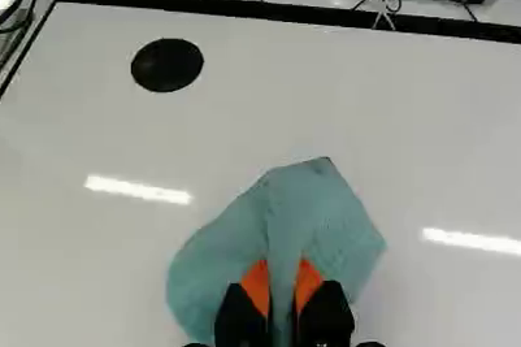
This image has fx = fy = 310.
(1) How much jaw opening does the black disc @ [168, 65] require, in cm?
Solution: It's about 8.6 cm across.
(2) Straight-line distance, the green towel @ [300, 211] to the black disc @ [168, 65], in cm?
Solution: roughly 32.1 cm
